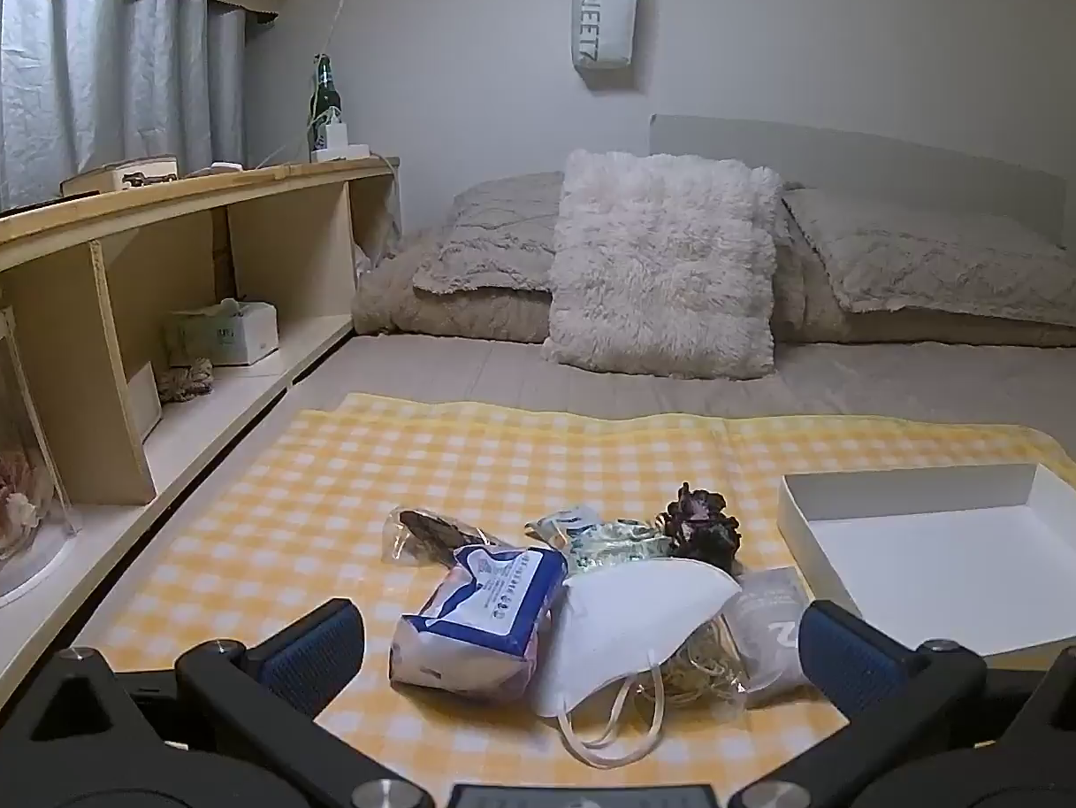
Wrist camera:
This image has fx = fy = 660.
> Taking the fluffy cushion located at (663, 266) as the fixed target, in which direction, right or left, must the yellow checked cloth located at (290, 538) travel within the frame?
Right.
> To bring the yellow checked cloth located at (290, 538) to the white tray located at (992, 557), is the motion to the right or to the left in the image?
Right.
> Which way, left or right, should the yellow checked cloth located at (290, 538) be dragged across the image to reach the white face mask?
Right.
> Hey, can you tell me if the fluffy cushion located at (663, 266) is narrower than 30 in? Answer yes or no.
Yes.
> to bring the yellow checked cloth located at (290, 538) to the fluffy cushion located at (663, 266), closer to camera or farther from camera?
Farther.
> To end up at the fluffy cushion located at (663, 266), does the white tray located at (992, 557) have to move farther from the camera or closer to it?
Farther.
